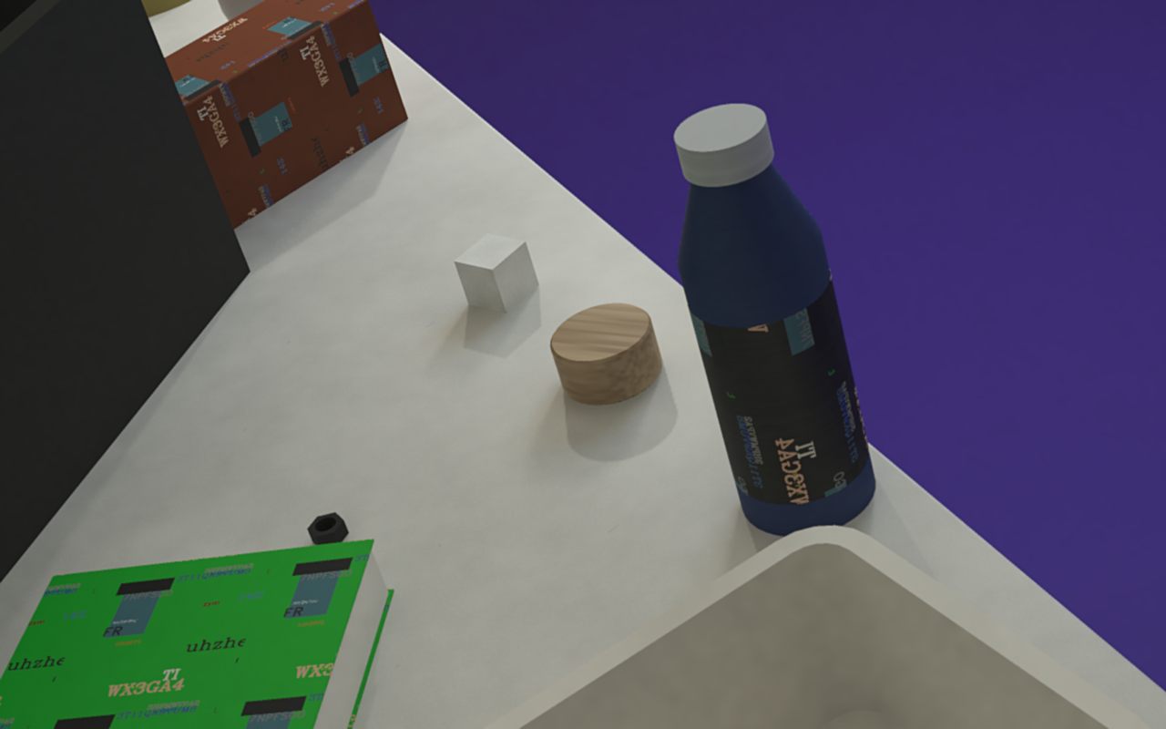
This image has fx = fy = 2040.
<question>In three-dimensional space, how far apart are the nut at (328,529) and the bottle at (769,330), in m?</question>
<answer>0.214</answer>
<question>I need to know: is the box at (285,97) over 0.6 meters from the camera? Yes or no?</question>
<answer>yes</answer>
<question>I need the depth offset of the nut at (328,529) relative to the bottle at (769,330), please. (in m)</question>
<answer>0.121</answer>
<question>Estimate the depth separation of point (911,367) relative to point (546,515). (in m)</question>
<answer>1.096</answer>
